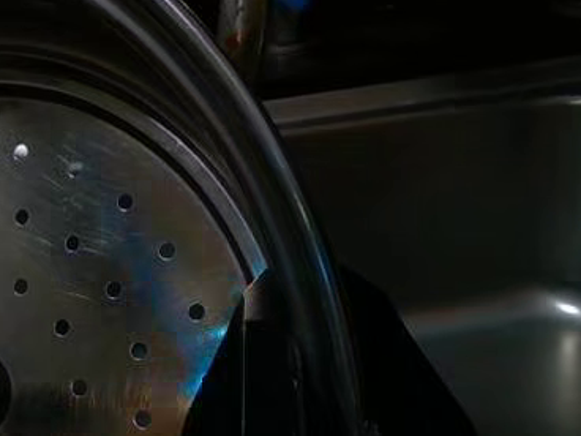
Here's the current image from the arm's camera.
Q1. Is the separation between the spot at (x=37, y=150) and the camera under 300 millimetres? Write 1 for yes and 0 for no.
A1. 1

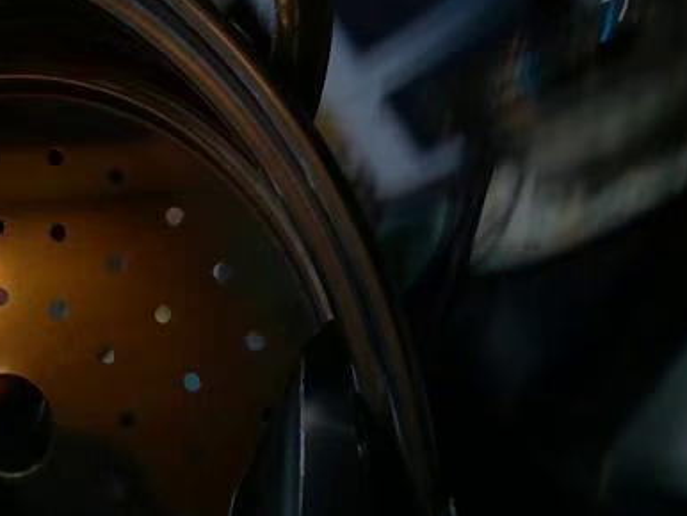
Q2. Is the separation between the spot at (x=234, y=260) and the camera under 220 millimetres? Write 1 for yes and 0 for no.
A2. 1

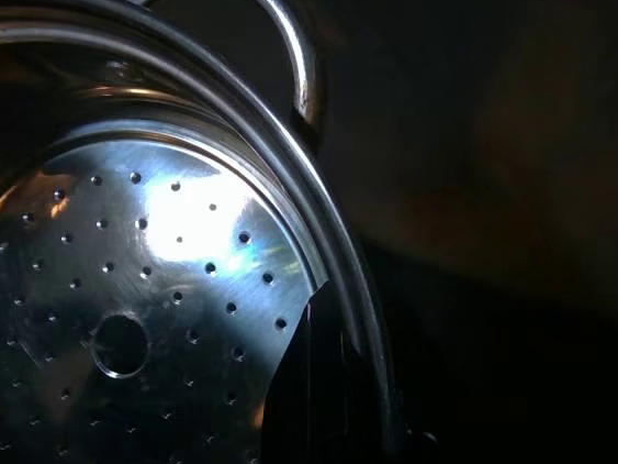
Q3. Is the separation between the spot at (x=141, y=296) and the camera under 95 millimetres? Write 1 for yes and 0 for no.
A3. 0

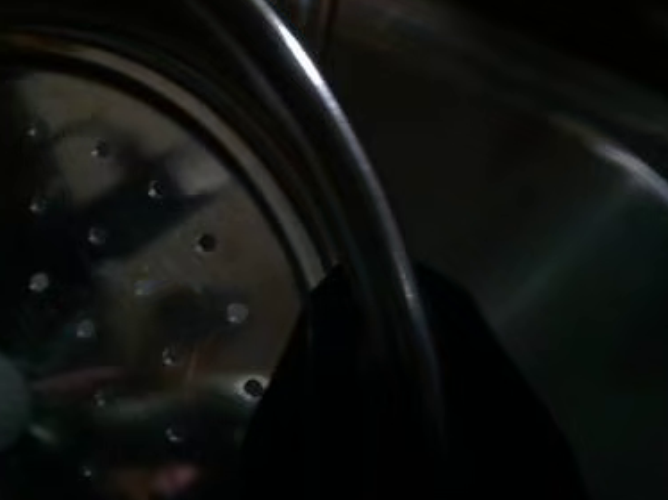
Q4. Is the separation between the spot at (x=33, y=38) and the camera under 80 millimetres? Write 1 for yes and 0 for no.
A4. 0

